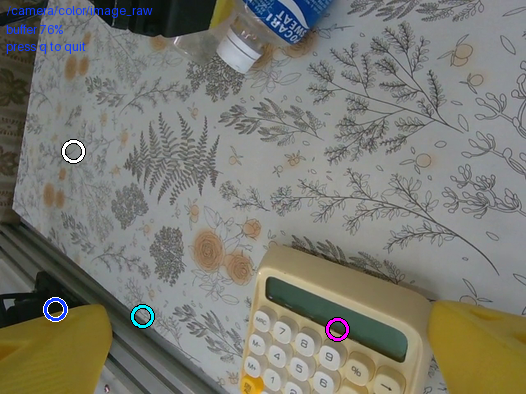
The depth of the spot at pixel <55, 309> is 426 millimeters.
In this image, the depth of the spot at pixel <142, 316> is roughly 362 millimeters.
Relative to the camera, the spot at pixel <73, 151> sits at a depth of 469 millimeters.
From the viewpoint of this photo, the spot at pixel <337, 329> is 212 millimeters away.
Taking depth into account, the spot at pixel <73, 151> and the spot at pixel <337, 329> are 446 millimeters apart.
